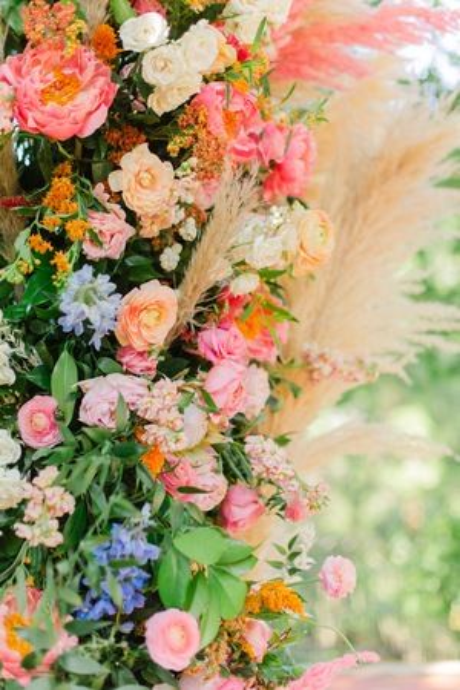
the peach rose at [144, 181] grip opening (meters)	0.07
the pink carnation at [109, 397] length estimate (meters)	0.07
length of the blue delphinium flower at [120, 572] (meters)	0.10
